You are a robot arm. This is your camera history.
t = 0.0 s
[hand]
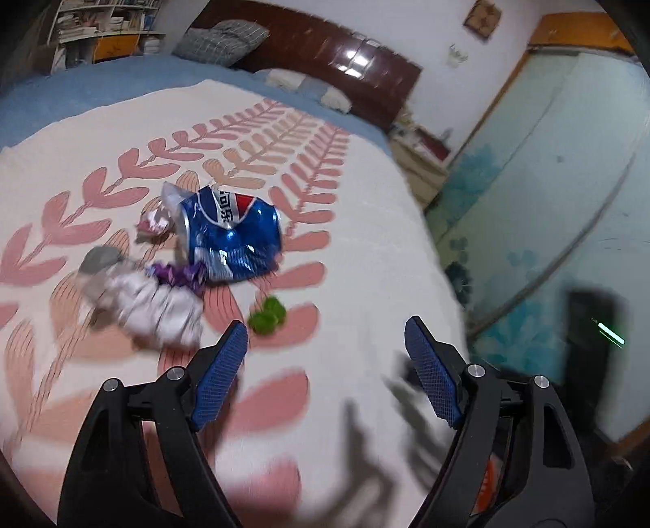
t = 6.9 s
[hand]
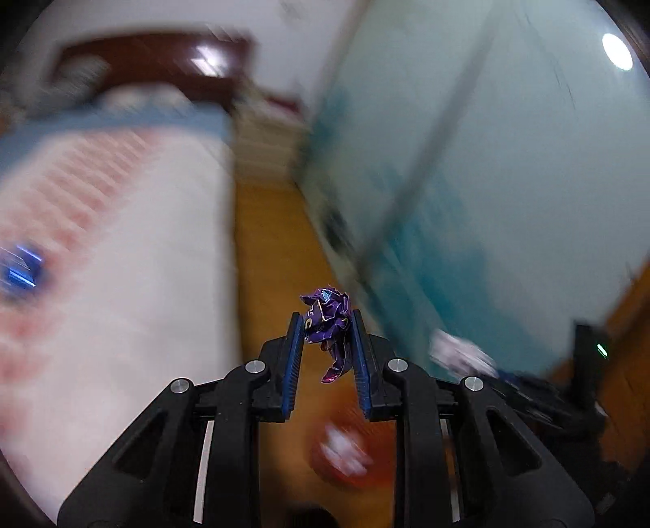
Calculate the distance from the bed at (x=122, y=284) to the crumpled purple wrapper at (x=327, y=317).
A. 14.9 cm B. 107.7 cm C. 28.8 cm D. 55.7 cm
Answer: C.
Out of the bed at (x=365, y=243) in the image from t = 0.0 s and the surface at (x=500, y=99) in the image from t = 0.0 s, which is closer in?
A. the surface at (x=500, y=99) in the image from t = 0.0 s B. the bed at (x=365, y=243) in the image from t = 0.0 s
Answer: B.
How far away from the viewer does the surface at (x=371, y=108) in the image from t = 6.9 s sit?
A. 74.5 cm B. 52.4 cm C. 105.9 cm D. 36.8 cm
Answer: C.
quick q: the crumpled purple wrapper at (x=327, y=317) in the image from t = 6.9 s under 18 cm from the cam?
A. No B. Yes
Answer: B.
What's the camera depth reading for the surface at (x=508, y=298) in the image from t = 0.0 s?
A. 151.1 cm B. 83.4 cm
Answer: B.
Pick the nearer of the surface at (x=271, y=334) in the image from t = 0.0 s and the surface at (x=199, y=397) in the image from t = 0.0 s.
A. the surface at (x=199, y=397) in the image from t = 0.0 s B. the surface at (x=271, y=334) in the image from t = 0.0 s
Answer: A.
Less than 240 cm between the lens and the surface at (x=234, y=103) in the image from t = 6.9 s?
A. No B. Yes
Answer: B.
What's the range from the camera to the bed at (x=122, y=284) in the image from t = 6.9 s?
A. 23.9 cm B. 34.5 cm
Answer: A.
